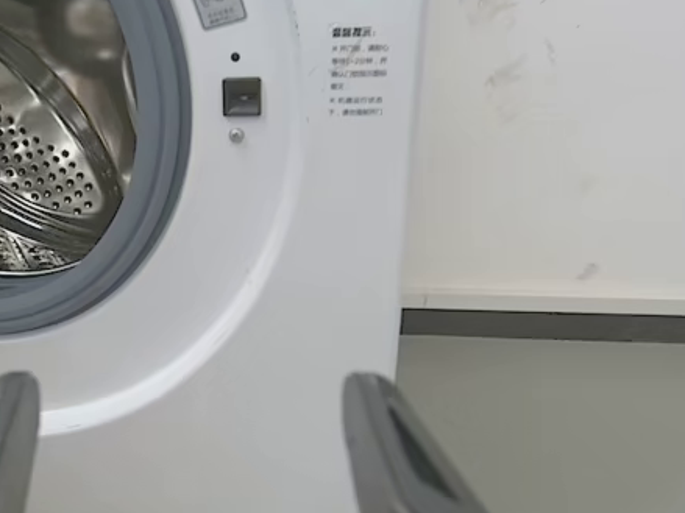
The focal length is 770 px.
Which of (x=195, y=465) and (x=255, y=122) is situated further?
(x=195, y=465)

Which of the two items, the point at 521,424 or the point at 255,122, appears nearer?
the point at 255,122

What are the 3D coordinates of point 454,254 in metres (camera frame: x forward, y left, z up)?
(1.158, -0.151, -0.001)

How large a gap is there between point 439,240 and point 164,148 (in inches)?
28.28

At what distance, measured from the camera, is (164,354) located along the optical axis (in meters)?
0.53

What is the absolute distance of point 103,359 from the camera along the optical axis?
1.753 ft

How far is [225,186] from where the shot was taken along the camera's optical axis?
0.48 metres

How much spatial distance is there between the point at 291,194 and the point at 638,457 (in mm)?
656

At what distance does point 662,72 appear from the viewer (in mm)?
1047

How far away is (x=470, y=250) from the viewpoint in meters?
1.15

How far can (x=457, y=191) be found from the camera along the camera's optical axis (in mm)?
1119

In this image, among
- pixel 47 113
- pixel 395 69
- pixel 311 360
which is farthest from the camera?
pixel 47 113

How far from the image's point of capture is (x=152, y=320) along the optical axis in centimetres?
52.1

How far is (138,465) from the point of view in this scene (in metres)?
0.55

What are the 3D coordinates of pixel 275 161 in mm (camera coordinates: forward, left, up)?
(473, 41, 56)

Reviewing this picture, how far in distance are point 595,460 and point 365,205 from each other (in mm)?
603

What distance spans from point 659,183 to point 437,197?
0.27 m

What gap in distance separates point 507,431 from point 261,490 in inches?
19.63

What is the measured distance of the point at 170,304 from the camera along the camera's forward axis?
20.32 inches

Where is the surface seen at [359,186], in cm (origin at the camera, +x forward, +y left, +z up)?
(46.0, -0.7, 3.9)

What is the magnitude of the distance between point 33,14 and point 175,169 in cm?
44.5

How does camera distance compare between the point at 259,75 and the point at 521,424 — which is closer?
the point at 259,75

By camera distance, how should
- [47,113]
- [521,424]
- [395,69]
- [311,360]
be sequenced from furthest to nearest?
[521,424] > [47,113] > [311,360] > [395,69]
